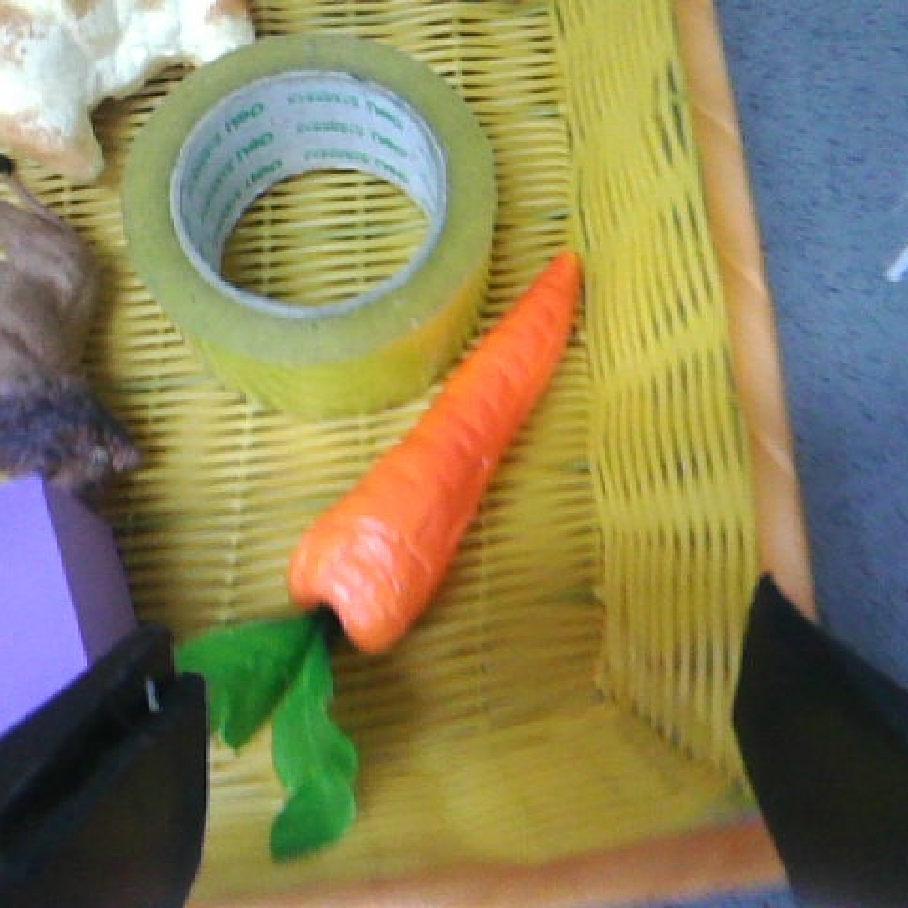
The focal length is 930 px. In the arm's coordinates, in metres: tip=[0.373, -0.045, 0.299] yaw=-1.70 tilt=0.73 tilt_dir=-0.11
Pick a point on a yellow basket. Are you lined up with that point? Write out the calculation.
Yellow basket: pixel (541, 733)
Where the gripper would land if lowered vertically: (479, 746)
Offset right in the picture: about 0.018 m
Offset up in the picture: about 0.004 m
Picture right, in the arm's axes = (cos(yaw), sin(yaw)) = (cos(-1.70), sin(-1.70)) = (-0.129, -0.992)
Picture up, in the arm's axes = (-sin(yaw), cos(yaw)) = (0.992, -0.129)
Move = offset right * picture right + offset up * picture up = 0.018 * (-0.129, -0.992) + 0.004 * (0.992, -0.129) = (0.002, -0.018) m
Goal = tip + move = (0.373, -0.045) + (0.002, -0.018) = (0.375, -0.063) m
Distance to move = sqrt(0.002^2 + (-0.018)^2) = 0.018 m
Lined up (within 0.02 m)? 0.018 < 0.02, so yes
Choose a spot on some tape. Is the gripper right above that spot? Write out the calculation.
Tape: pixel (282, 108)
Where the gripper would land if lowered vertically: (479, 746)
Offset right in the picture: about -0.057 m
Offset up in the picture: about 0.192 m
Picture right, in the arm's axes = (cos(yaw), sin(yaw)) = (cos(-1.70), sin(-1.70)) = (-0.129, -0.992)
Picture up, in the arm's axes = (-sin(yaw), cos(yaw)) = (0.992, -0.129)
Move = offset right * picture right + offset up * picture up = -0.057 * (-0.129, -0.992) + 0.192 * (0.992, -0.129) = (0.198, 0.032) m
Goal = tip + move = (0.373, -0.045) + (0.198, 0.032) = (0.571, -0.013) m
Distance to move = sqrt(0.198^2 + 0.032^2) = 0.201 m
Lined up (within 0.02 m)? 0.201 >= 0.02, so no
